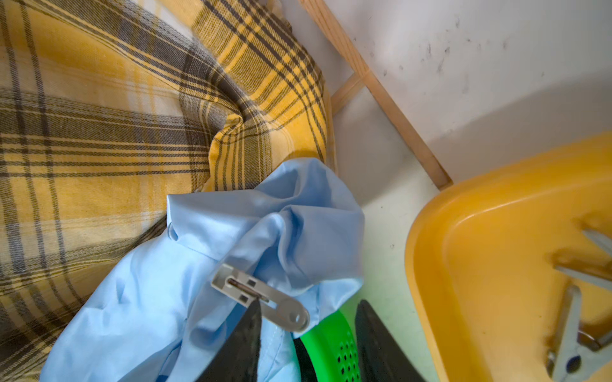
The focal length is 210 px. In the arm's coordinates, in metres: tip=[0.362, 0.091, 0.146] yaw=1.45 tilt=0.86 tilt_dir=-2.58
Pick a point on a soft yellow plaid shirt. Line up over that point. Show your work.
Soft yellow plaid shirt: pixel (158, 98)
Spot straight below the gripper: (393, 268)
Error right in the image ~ -0.185 m
Error up in the image ~ 0.155 m
Image right, in the arm's axes = (cos(yaw), sin(yaw)) = (cos(1.45), sin(1.45)) = (0.121, 0.993)
Image up, in the arm's axes = (-sin(yaw), cos(yaw)) = (-0.993, 0.121)
Move = error right * image right + error up * image up = -0.185 * (0.121, 0.993) + 0.155 * (-0.993, 0.121) = (-0.176, -0.165) m
Target = tip + move = (0.362, 0.091) + (-0.176, -0.165) = (0.186, -0.074) m
Distance to move = sqrt((-0.176)**2 + (-0.165)**2) = 0.241 m
Lined up to begin with (within 0.02 m)? 0.241 >= 0.02, so no
